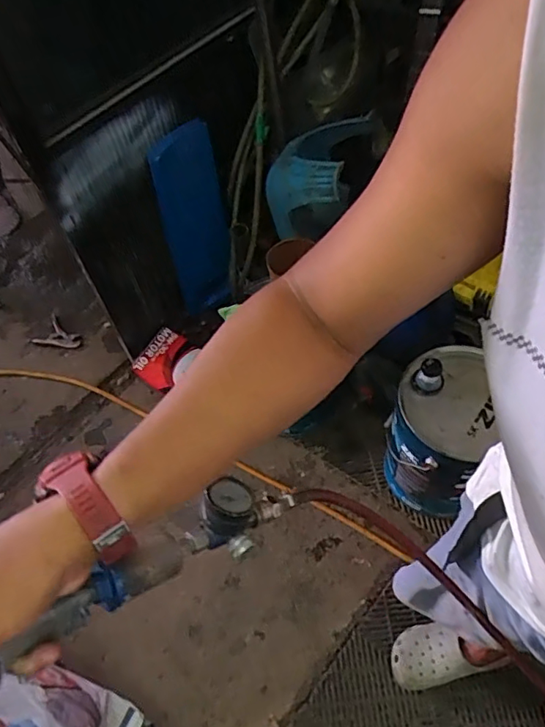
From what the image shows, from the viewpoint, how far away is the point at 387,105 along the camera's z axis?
4.408 ft

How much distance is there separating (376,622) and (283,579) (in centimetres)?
24.5

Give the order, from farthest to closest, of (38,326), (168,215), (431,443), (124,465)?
(38,326), (168,215), (431,443), (124,465)

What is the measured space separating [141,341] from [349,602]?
94.2 centimetres

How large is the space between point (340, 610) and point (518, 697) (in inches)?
16.28

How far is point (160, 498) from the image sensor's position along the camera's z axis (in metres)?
0.348

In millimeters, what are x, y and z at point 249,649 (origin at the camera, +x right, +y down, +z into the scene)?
(-55, 677, 1265)

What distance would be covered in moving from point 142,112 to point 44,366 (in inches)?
36.19

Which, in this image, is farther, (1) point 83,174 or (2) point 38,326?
(2) point 38,326

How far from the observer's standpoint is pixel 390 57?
1.392m

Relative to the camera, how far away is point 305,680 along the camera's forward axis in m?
1.225

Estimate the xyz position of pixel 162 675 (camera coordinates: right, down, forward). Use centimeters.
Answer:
(-25.2, 71.6, 122.8)

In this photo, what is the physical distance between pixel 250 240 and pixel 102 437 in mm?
745

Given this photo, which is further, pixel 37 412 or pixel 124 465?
pixel 37 412

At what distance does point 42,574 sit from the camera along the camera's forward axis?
0.301 meters

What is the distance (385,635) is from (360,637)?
60 millimetres

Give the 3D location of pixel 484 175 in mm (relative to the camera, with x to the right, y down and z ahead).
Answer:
(107, -95, 270)

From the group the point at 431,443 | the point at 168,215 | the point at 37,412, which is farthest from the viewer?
the point at 37,412

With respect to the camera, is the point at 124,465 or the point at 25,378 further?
the point at 25,378

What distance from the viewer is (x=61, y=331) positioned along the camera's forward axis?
1845 millimetres

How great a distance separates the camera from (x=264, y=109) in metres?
1.381

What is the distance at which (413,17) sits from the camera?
1.049 metres

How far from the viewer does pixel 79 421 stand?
5.420 feet
